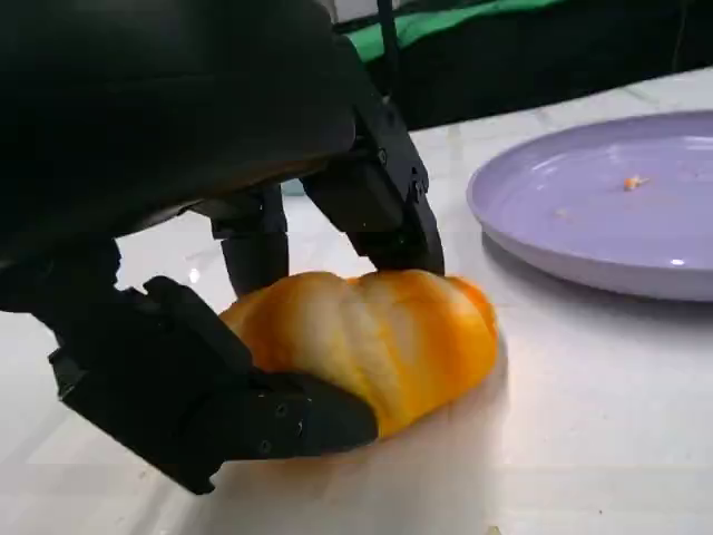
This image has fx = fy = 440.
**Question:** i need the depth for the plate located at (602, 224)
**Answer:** 22.5 cm

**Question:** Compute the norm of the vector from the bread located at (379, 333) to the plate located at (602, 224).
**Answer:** 16.1 cm

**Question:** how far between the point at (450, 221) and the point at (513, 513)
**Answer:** 19.0 cm

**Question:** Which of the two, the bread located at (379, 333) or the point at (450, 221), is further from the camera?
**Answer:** the point at (450, 221)

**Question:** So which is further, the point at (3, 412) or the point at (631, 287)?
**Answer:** the point at (3, 412)

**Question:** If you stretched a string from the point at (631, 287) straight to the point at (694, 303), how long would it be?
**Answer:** 3.0 cm

